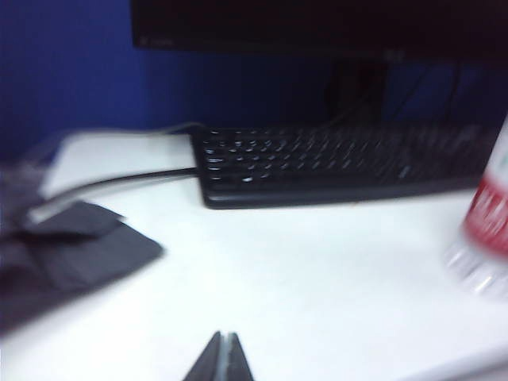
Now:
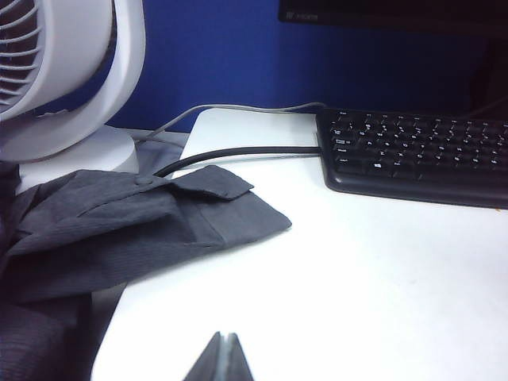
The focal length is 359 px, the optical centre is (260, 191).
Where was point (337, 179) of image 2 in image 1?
[212, 198]
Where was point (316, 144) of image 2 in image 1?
[193, 164]
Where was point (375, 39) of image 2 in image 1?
[238, 60]
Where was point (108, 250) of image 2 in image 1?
out of view
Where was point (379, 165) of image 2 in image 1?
[250, 179]
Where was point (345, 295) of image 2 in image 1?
[220, 312]
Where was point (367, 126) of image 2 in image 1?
[237, 143]
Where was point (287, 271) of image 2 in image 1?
[162, 300]
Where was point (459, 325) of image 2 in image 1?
[322, 317]
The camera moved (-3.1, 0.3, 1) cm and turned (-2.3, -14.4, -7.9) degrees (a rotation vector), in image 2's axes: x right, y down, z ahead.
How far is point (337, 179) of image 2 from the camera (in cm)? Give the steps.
In image 1: (212, 198)
Lens distortion: small
Corrected for the turn = (212, 198) rotated by (2.3, 14.4, 7.9) degrees = (303, 183)
Parallax in x = 303 - 337 = -34 px
Pixels from centre = 303 - 260 = 43 px
Depth = (focal length * move right - pixels from centre * move ahead) / parallax = (359 * (-3.1) - 43 * 1) / (-34) = (-1112.9 - 43) / (-34) = -1155.9 / (-34) = 34.0 cm
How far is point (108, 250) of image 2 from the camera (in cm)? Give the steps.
In image 1: out of view, so can't triangulate
Estimated depth ~ 21.8 cm
